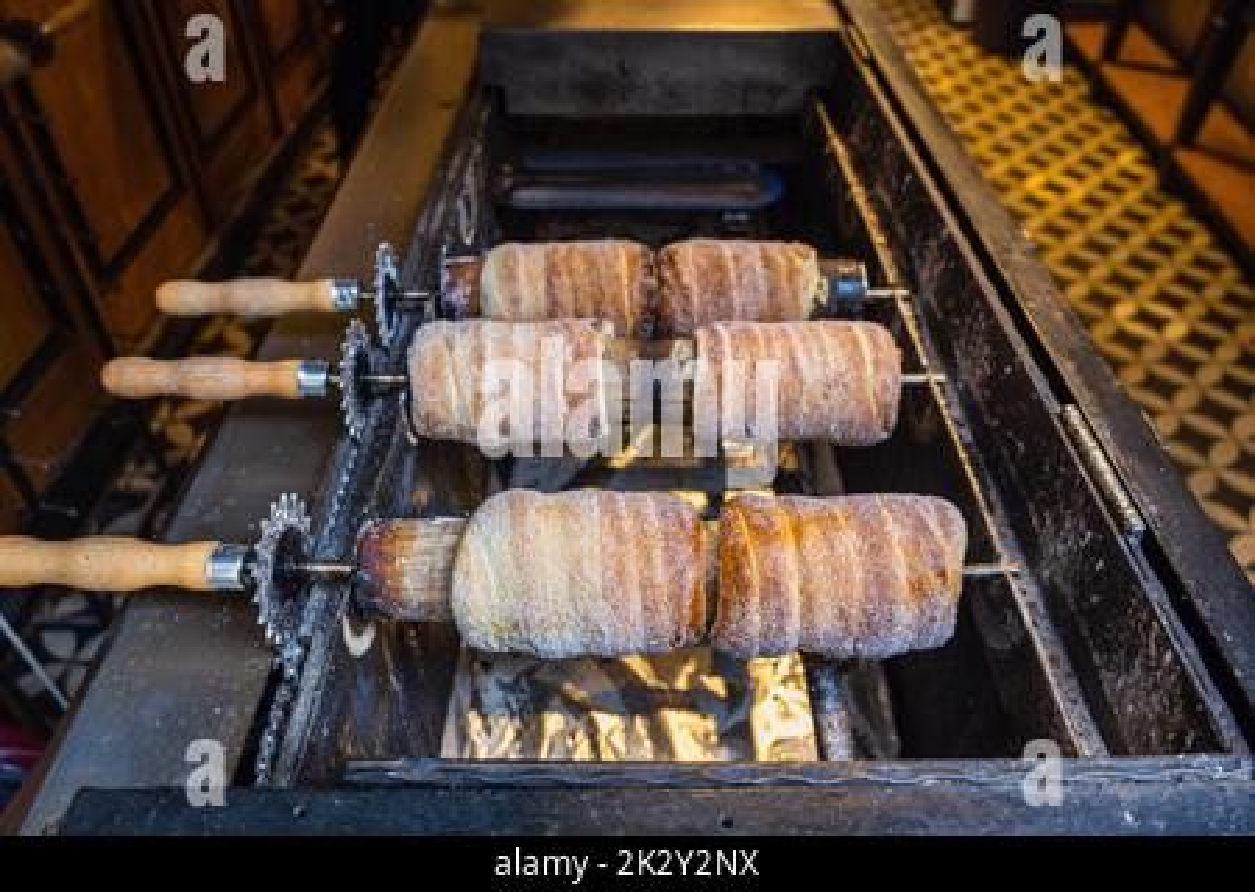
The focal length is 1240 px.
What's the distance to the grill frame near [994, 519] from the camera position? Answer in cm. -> 70.1 centimetres
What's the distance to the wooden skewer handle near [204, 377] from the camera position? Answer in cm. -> 68.4 centimetres
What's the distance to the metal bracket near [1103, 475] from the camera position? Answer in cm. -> 62.9 centimetres
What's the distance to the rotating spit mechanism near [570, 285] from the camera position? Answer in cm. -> 79.6 centimetres
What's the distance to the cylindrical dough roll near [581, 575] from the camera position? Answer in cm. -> 59.8 centimetres
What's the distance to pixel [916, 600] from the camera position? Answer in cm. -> 60.4 centimetres
